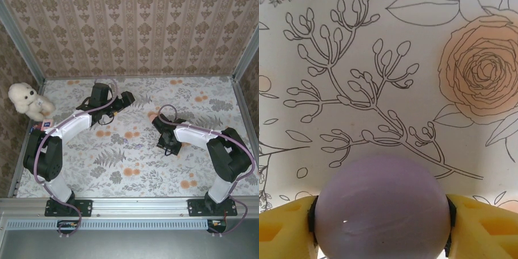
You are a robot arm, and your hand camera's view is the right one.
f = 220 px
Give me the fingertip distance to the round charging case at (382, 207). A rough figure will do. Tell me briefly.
Around 2 cm to the round charging case at (382, 207).

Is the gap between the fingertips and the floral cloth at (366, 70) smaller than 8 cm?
yes

